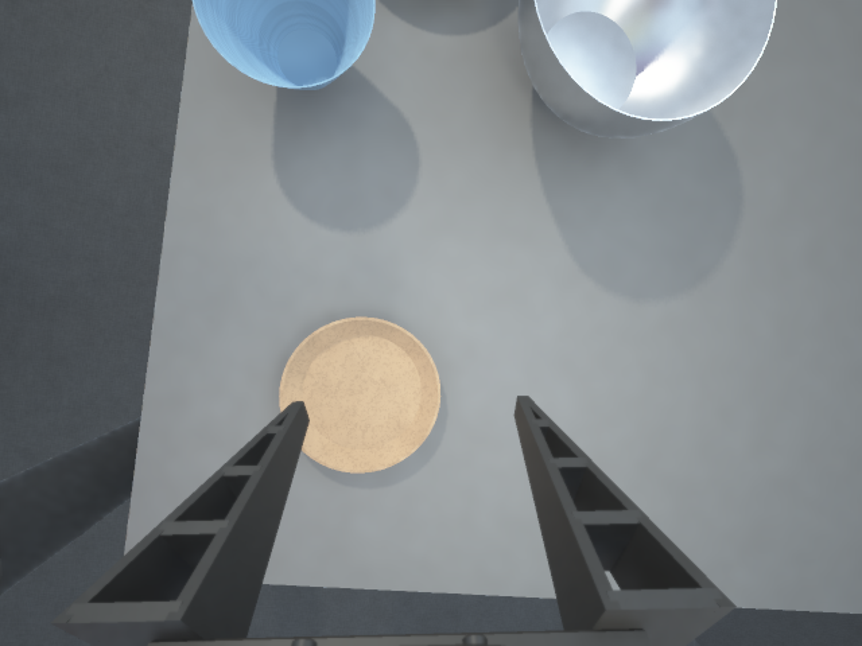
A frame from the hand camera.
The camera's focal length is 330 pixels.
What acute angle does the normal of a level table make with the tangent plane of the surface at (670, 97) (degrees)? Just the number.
37

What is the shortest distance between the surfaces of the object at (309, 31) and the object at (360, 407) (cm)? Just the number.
17.2

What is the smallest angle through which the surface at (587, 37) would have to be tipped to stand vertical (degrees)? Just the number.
90

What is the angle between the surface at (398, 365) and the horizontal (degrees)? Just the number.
0

